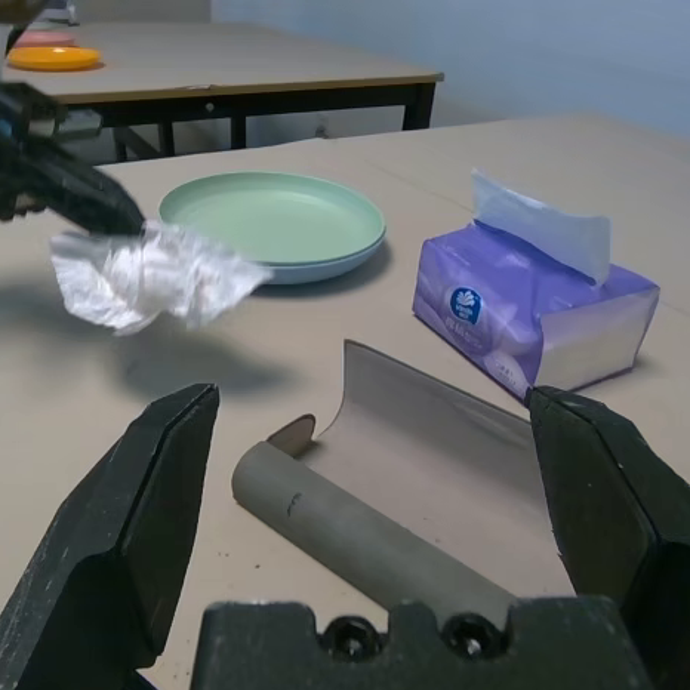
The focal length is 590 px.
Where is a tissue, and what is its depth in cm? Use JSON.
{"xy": [117, 282], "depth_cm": 29.0}
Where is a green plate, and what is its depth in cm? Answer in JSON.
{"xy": [279, 218], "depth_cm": 53.1}
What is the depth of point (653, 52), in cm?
128.4
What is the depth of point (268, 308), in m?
0.416
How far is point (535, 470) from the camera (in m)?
0.255
